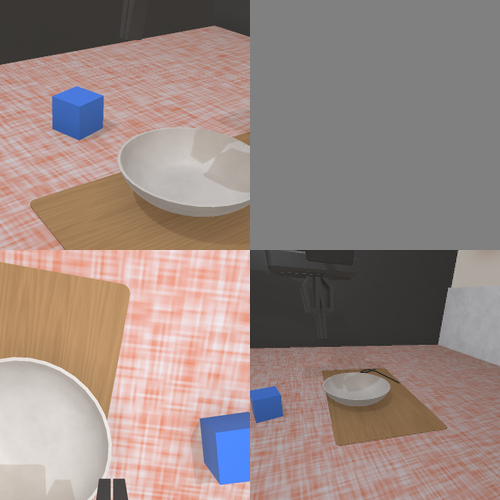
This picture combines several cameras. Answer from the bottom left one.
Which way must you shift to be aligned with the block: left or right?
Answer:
right
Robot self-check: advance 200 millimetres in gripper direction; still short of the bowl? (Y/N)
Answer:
N
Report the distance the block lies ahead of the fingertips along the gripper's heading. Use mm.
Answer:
99
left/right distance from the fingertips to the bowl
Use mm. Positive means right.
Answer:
-89
